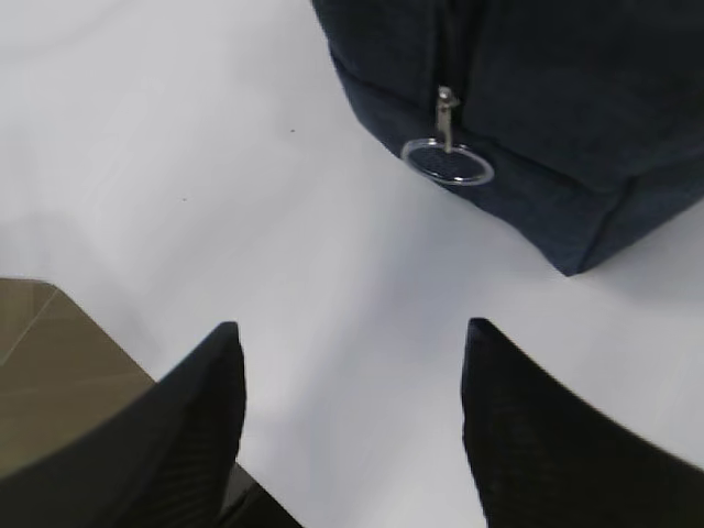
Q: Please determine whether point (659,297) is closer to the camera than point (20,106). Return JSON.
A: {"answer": true}
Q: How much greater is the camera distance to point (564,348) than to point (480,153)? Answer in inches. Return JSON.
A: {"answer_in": 2.6}
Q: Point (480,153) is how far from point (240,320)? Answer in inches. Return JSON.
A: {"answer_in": 6.2}
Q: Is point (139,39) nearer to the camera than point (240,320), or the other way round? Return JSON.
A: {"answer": "point (240,320)"}
